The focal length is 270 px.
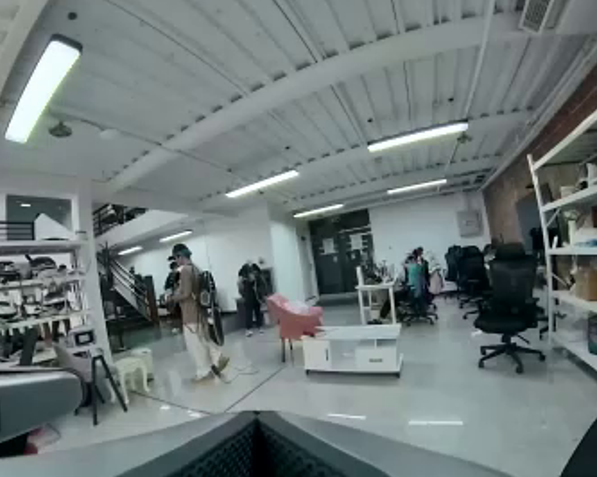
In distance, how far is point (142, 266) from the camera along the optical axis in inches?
221.55

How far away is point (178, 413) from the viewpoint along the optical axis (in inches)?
76.70

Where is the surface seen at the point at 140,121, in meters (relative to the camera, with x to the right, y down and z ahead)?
(-1.593, -1.285, 2.501)

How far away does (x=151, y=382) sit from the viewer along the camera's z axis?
272.5 centimetres

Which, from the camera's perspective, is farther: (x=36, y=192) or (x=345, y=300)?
(x=345, y=300)

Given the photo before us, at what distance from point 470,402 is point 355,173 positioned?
14.885 ft

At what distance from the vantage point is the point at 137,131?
2651 mm

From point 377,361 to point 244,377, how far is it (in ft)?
4.883

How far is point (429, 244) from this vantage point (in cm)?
561.8

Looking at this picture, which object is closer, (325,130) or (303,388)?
(303,388)

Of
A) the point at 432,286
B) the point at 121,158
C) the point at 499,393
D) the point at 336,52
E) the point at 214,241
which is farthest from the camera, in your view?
the point at 214,241

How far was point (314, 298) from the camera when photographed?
5743 mm

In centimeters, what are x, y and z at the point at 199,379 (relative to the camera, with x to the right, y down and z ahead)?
(-114.7, 164.9, 277.4)

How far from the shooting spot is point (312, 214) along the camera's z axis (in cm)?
593.7

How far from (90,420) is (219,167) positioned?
371.8 centimetres

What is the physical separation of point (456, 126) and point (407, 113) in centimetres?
65.7

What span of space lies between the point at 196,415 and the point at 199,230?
432.0 cm

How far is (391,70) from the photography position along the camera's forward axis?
252.1 cm

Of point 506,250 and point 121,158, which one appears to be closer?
point 506,250

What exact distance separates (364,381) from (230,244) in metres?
3.905

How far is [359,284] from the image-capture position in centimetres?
439.9

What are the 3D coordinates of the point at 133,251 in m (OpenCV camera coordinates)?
(-3.839, 0.221, 5.660)

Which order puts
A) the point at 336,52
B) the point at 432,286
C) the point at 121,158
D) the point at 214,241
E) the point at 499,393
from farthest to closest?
the point at 214,241, the point at 432,286, the point at 121,158, the point at 336,52, the point at 499,393
